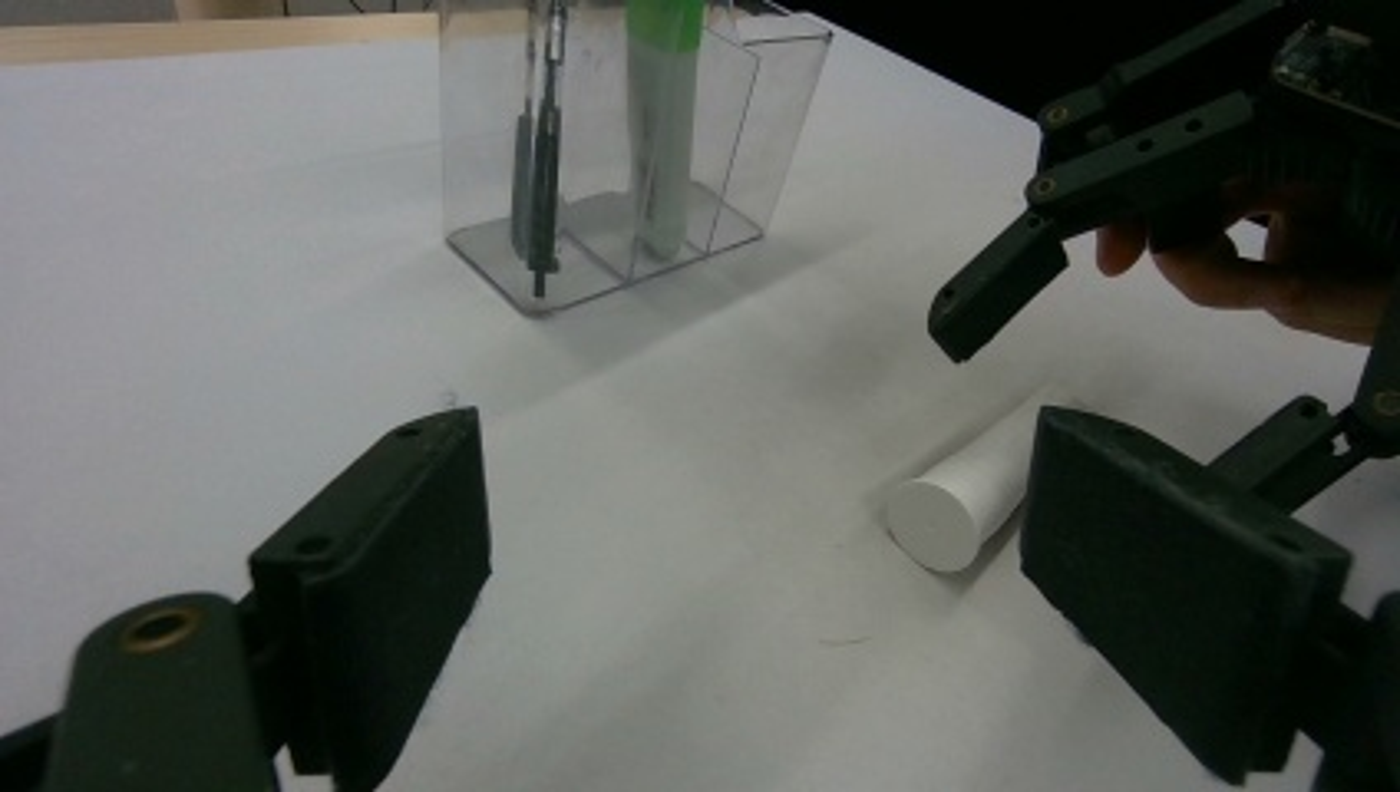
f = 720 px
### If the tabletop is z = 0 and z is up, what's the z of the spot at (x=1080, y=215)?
around 8.7 centimeters

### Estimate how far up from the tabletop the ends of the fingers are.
around 7.5 centimeters

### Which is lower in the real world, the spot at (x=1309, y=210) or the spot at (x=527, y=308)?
the spot at (x=527, y=308)

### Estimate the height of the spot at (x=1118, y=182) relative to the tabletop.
around 9.8 centimeters

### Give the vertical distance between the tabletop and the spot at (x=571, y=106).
around 7.4 centimeters

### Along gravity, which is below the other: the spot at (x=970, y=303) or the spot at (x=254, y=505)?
the spot at (x=254, y=505)

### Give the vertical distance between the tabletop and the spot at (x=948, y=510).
around 2.1 centimeters

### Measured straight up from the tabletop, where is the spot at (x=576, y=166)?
around 5.5 centimeters

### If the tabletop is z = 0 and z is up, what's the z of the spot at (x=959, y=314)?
around 5.9 centimeters

